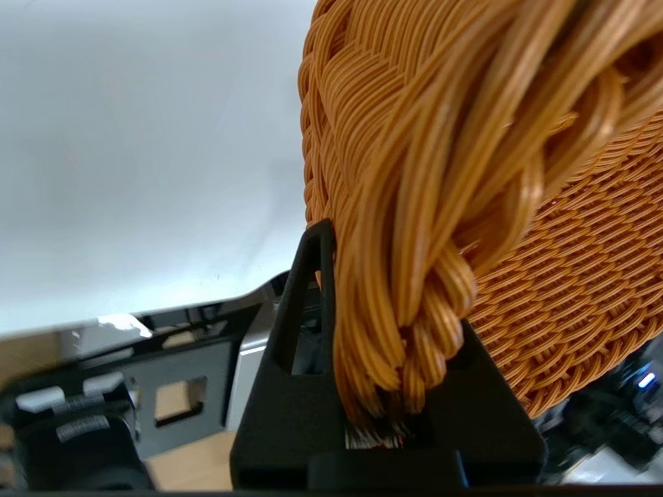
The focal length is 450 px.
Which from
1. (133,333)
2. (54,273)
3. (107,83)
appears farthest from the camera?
(133,333)

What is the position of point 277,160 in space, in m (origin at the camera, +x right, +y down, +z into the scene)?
(-0.047, -0.076, 0.385)

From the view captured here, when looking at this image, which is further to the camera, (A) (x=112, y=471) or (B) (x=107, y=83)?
(A) (x=112, y=471)

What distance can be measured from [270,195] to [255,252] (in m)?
0.06

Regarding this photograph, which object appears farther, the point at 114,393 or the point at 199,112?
the point at 114,393

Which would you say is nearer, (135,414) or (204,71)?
(204,71)

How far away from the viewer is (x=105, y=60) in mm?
275

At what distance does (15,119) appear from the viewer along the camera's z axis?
0.26 m

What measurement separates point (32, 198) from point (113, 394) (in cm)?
20.7

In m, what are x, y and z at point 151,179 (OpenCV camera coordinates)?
(-0.134, -0.051, 0.329)

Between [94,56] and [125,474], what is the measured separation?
1.042ft

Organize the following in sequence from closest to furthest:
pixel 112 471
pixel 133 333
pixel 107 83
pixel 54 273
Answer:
pixel 107 83
pixel 54 273
pixel 112 471
pixel 133 333

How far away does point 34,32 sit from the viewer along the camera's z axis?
0.25 m

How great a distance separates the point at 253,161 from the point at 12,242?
0.18m

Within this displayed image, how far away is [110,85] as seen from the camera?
0.28 meters

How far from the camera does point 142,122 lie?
30.6 centimetres

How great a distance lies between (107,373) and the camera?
39.7 centimetres

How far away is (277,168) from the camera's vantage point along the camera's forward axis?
0.39m

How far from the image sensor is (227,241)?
0.40m

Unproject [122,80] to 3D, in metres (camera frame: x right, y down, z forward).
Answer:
(-0.135, -0.109, 0.286)

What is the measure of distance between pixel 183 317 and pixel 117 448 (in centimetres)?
12.4

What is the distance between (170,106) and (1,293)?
175 mm

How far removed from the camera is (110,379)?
1.315 feet
